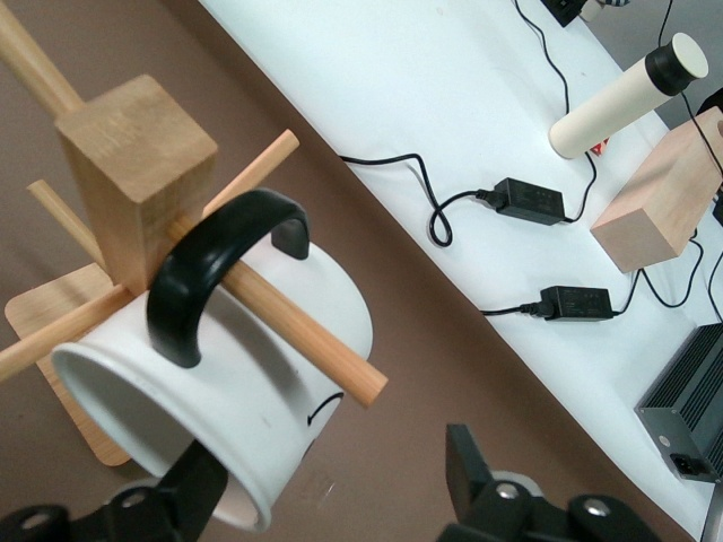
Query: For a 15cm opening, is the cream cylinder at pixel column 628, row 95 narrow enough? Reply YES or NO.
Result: YES
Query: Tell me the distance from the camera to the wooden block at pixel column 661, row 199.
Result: 65.2cm
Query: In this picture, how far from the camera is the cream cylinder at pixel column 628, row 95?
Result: 61.0cm
